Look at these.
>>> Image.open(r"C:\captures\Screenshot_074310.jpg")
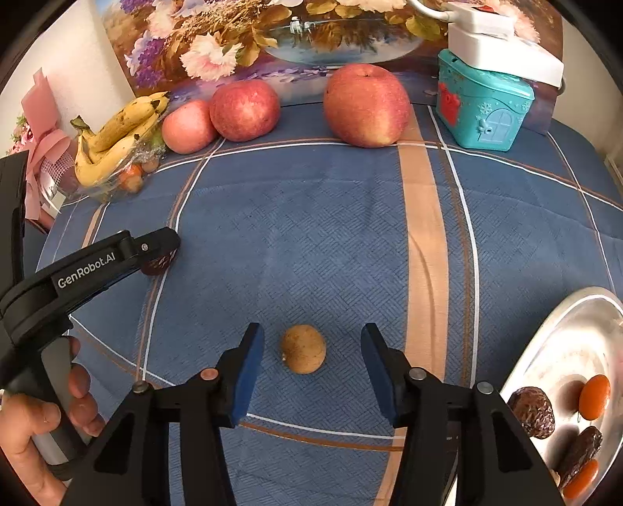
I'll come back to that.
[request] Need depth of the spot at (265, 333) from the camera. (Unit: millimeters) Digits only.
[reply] 144
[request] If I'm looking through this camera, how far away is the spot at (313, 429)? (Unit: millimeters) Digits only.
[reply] 116
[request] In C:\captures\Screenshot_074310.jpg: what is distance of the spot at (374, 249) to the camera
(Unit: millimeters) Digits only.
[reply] 145
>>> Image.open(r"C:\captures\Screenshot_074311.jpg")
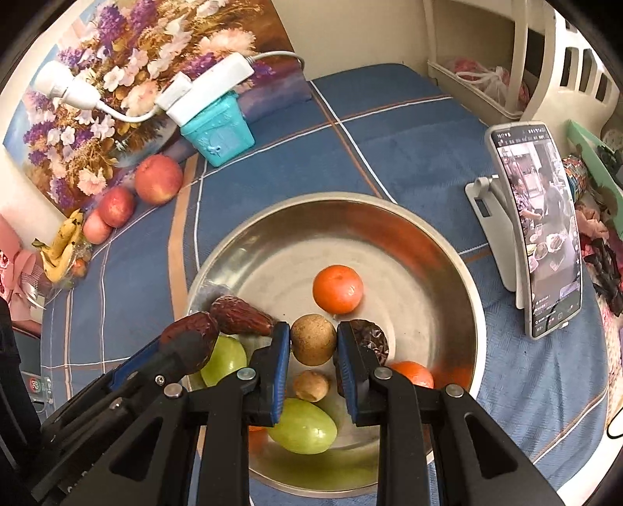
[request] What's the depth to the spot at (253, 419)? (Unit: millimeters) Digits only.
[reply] 65
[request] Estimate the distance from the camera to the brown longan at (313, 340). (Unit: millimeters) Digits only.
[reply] 115
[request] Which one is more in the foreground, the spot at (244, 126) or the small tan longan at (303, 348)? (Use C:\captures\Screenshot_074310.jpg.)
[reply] small tan longan at (303, 348)
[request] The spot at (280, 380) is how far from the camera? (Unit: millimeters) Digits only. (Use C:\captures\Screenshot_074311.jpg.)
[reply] 81
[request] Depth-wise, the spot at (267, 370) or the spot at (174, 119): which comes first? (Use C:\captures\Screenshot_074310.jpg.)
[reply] spot at (267, 370)
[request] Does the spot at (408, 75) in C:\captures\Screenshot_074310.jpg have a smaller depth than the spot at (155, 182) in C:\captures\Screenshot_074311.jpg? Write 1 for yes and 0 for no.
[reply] 1
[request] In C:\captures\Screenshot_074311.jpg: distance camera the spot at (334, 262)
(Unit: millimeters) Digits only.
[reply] 199
